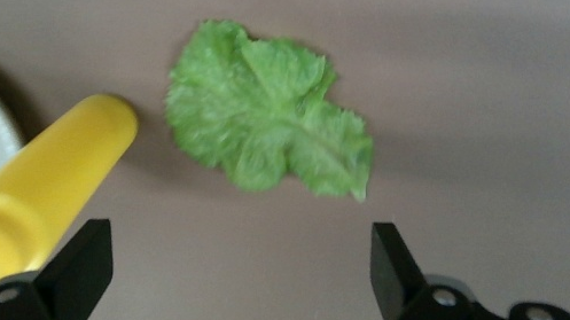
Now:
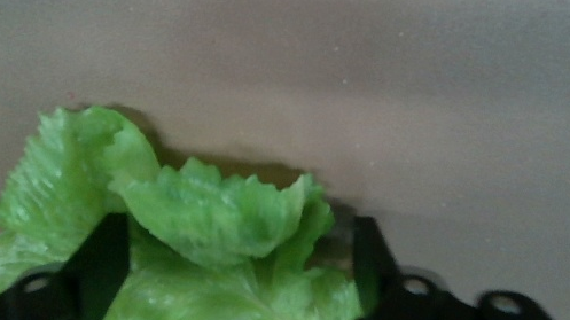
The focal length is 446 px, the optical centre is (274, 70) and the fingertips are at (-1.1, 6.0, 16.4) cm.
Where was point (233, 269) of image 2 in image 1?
[288, 102]
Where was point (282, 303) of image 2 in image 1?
[309, 122]
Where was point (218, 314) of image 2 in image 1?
[278, 127]
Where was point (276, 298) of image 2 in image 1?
[307, 118]
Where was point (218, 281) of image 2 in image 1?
[280, 110]
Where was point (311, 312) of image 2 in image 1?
[323, 129]
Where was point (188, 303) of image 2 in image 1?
[265, 120]
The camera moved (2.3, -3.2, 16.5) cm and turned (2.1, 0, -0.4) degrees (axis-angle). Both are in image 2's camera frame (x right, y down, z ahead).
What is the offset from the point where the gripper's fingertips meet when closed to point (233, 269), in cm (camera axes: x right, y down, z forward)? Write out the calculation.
Match in image 1: (288, 102)
Lens distortion: small
Corrected for the turn = (288, 102) rotated by (-2.1, 0, 0.4) degrees = (288, 119)
Shift in y = 119 - 269 = -150 px
Pixels from centre = 119 - 70 = 49 px
Depth = (focal length * move down - pixels from centre * move ahead) / shift = (446 * (-3.2) - 49 * 16.5) / (-150) = (-1427.2 - 808.5) / (-150) = -2235.7 / (-150) = 14.9 cm
Right of the camera = (x - centre x) * depth / focal length = (233 - 274) * 14.9 / 446 = -1.4 cm
Down from the camera = (y - centre y) * depth / focal length = (269 - 70) * 14.9 / 446 = 6.6 cm
From the fingertips = (right, down, depth) - fingertips = (-1.4, 6.6, 14.9) - (-1.1, 6.0, 16.4) = (-0.3, 0.6, -1.5) cm
Between the fingers? yes
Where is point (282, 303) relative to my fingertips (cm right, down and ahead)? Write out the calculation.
Match in image 1: (309, 122)
Lens distortion: small
Corrected for the turn = (309, 122) rotated by (-2.1, 0, 0.4) degrees = (309, 139)
Shift in y = 139 - 303 = -164 px
Pixels from centre = 139 - 70 = 69 px
Depth = (focal length * move down - pixels from centre * move ahead) / shift = (446 * (-3.2) - 69 * 16.5) / (-164) = (-1427.2 - 1138.5) / (-164) = -2565.7 / (-164) = 15.6 cm
Right of the camera = (x - centre x) * depth / focal length = (282 - 274) * 15.6 / 446 = 0.3 cm
Down from the camera = (y - centre y) * depth / focal length = (303 - 70) * 15.6 / 446 = 8.1 cm
From the fingertips = (right, down, depth) - fingertips = (0.3, 8.1, 15.6) - (-1.1, 6.0, 16.4) = (1.4, 2.1, -0.8) cm
Between the fingers? no
